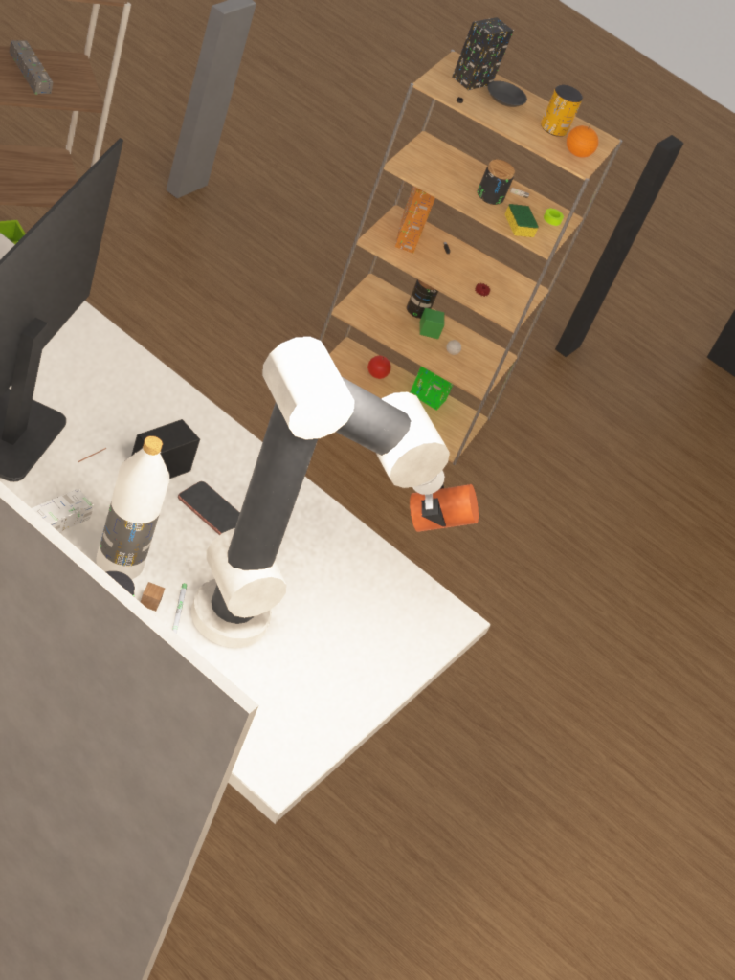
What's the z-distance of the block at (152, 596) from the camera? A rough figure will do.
280 cm.
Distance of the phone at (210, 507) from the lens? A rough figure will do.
303 cm.
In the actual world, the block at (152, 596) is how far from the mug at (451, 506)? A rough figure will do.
56 cm.
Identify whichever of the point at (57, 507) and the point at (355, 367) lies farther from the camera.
The point at (355, 367).
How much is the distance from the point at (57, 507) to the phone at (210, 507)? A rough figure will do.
31 cm.
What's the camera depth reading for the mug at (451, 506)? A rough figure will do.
283 cm.
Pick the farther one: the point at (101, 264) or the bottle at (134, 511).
The point at (101, 264).
